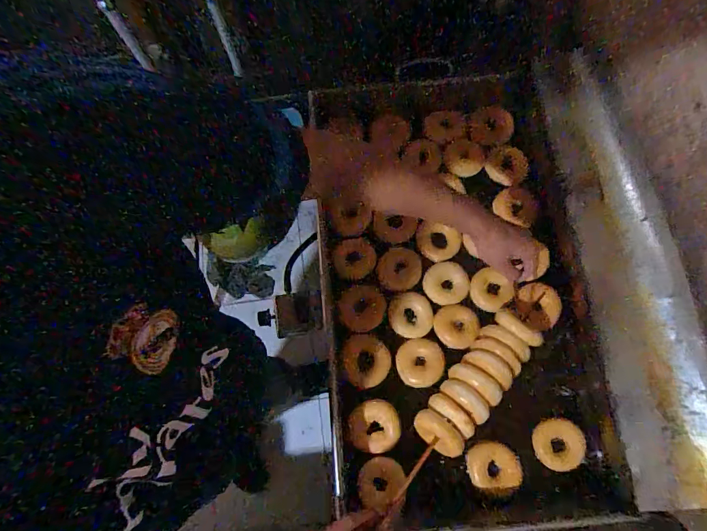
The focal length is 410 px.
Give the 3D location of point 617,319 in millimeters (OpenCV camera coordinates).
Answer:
(478, 98, 735)

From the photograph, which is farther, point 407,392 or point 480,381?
point 407,392

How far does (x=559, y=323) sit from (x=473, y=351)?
19.2cm

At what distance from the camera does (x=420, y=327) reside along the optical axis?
2.657 ft

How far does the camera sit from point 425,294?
2.727 feet

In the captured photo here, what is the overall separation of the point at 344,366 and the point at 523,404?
0.354 meters

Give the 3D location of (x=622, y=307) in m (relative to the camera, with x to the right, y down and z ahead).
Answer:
(0.485, 0.076, 0.733)

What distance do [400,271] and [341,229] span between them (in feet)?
0.482

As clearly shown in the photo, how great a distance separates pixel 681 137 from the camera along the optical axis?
62.5 centimetres

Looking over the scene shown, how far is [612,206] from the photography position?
2.413 ft

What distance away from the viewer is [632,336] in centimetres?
71.5

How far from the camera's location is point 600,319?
0.755 m

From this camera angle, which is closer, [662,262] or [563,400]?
[662,262]

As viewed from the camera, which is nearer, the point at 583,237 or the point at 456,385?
the point at 456,385

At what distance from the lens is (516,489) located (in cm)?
70.5

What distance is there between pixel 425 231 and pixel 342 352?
29.9 cm

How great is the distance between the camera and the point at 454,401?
26.95 inches

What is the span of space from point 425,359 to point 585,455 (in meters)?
0.314

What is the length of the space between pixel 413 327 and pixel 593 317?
13.19 inches

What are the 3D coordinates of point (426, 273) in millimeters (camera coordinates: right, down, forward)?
(152, 16, 842)

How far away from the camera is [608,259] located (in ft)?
2.462
